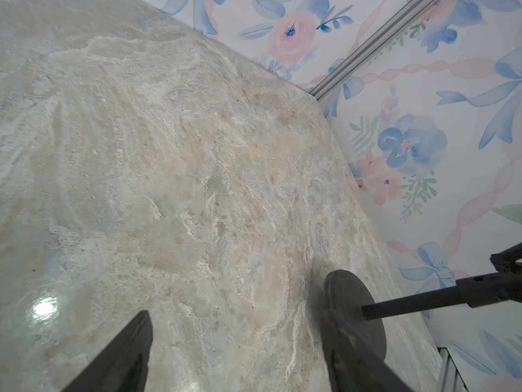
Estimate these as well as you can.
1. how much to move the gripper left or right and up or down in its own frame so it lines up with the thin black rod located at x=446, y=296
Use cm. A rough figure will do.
Shift 22 centimeters right and 12 centimeters down.
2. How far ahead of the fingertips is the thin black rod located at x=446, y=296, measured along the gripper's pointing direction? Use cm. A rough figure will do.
Approx. 11 centimeters.
